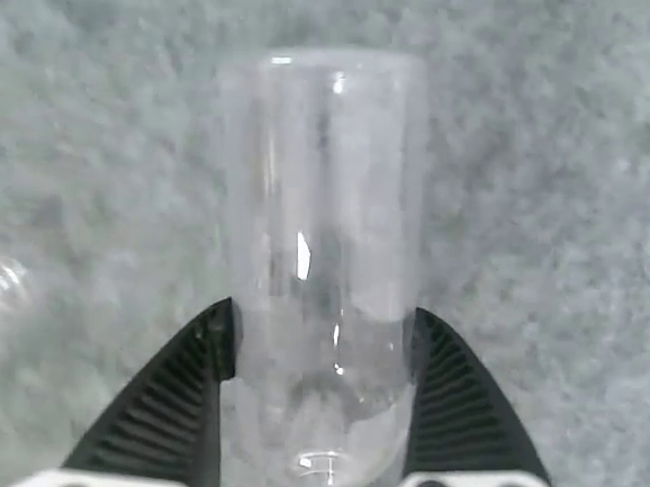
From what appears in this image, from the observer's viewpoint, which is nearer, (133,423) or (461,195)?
(133,423)

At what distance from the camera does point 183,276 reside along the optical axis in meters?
0.128

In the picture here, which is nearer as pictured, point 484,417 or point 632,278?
point 484,417

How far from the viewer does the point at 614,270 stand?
0.459 feet

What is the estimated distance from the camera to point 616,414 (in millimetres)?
151

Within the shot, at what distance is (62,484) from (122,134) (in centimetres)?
7.7

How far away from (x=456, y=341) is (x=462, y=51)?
0.070 m

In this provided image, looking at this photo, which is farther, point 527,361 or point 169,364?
point 527,361

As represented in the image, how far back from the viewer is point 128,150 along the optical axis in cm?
12.1

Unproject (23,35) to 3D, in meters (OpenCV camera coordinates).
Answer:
(-0.069, -0.047, 0.116)

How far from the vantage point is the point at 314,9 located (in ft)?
0.394

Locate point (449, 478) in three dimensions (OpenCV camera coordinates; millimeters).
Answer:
(20, 37, 80)

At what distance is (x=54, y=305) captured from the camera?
127mm

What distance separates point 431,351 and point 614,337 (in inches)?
2.64

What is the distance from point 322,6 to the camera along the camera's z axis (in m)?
0.120

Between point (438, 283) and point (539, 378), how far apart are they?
43 mm

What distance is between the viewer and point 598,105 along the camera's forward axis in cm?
13.0
